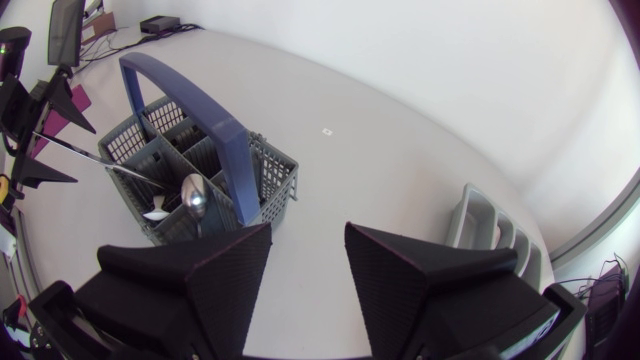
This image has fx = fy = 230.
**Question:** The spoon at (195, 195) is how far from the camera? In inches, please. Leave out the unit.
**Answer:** 7.2

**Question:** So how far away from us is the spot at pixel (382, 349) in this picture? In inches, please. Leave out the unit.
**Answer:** 2.7

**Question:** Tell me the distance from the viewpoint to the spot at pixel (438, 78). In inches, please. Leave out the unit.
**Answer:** 19.8

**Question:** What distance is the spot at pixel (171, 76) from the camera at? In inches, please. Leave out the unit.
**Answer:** 5.0

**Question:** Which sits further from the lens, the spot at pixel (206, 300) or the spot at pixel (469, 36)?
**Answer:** spot at pixel (469, 36)

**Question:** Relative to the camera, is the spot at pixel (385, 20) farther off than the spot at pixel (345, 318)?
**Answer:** yes

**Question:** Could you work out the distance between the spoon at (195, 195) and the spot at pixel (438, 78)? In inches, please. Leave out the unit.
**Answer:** 23.8

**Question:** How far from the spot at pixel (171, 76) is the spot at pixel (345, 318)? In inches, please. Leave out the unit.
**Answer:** 12.1

